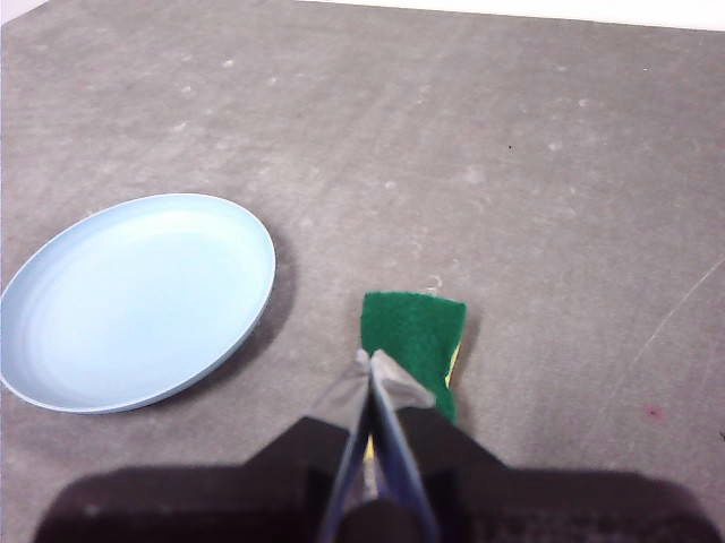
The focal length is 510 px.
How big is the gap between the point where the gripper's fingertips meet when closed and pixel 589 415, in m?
0.224

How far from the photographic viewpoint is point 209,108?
0.577m

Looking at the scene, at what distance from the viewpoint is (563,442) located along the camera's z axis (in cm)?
29.6

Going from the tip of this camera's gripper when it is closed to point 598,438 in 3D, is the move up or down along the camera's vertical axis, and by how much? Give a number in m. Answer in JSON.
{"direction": "down", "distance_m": 0.071}

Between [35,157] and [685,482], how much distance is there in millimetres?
628

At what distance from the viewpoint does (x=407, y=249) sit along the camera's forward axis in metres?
0.408

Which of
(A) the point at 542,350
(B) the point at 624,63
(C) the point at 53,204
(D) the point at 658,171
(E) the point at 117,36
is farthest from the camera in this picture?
(E) the point at 117,36

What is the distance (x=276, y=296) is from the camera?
1.265 feet

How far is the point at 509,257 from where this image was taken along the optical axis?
39.3 centimetres

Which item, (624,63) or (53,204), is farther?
(624,63)

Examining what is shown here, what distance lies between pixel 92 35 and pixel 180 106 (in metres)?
0.287

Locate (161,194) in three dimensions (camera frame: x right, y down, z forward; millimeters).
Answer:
(-197, -71, 480)

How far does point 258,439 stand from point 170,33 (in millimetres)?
636

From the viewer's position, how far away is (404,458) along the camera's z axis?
0.276 feet

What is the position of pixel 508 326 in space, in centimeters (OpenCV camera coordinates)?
(9.4, 3.9, 35.2)

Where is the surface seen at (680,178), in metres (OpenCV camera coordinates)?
(0.263, -0.078, 0.437)

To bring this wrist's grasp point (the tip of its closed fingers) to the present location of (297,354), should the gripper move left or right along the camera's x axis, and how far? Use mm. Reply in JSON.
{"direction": "left", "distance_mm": 51}

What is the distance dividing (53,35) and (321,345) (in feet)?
2.342

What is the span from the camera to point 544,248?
0.397 m

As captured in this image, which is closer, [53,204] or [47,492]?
[47,492]

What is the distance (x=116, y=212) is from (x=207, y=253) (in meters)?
0.091

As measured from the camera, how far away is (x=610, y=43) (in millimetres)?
604

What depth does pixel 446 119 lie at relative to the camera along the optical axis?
0.526m

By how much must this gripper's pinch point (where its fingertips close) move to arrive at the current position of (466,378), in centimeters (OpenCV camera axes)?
(6.1, 4.4, 19.4)

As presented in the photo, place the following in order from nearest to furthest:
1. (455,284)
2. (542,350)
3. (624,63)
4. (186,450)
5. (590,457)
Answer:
1. (590,457)
2. (186,450)
3. (542,350)
4. (455,284)
5. (624,63)

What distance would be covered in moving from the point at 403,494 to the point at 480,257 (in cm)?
32.2

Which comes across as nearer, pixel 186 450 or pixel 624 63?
pixel 186 450
